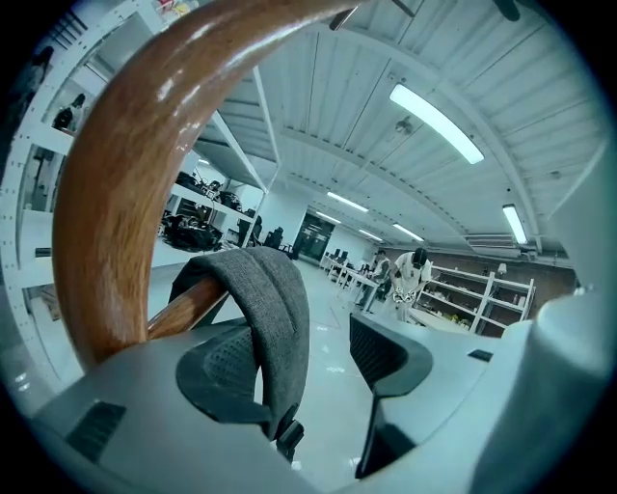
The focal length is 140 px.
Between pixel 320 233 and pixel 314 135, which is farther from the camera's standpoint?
pixel 320 233

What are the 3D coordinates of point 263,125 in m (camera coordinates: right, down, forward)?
(-0.396, -1.071, 1.061)

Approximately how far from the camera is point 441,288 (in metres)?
3.34

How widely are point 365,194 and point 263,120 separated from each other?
3306 mm

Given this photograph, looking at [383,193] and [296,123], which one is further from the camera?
[383,193]

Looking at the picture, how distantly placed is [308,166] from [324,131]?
138.7 cm

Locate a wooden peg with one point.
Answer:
[189, 304]

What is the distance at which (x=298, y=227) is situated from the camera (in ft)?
17.26

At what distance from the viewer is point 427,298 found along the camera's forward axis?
11.674 feet

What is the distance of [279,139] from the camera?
100.89 inches

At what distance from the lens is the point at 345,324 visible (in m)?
2.43

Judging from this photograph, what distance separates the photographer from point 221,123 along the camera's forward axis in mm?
579

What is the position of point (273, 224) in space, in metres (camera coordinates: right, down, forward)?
(-1.267, -0.767, 5.223)

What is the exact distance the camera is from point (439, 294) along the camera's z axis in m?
3.28

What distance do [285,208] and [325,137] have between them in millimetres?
3178

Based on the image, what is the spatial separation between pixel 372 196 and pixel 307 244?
9.064 feet

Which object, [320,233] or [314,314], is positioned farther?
[320,233]

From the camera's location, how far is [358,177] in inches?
120.17
